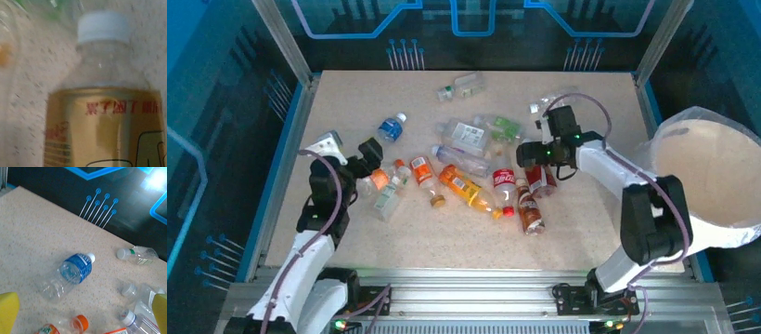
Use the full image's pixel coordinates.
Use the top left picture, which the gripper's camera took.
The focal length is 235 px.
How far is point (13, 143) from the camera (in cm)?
17.8
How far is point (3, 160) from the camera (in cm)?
17.9
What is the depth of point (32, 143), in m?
0.176
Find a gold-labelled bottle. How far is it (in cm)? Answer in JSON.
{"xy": [108, 154], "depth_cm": 10.0}
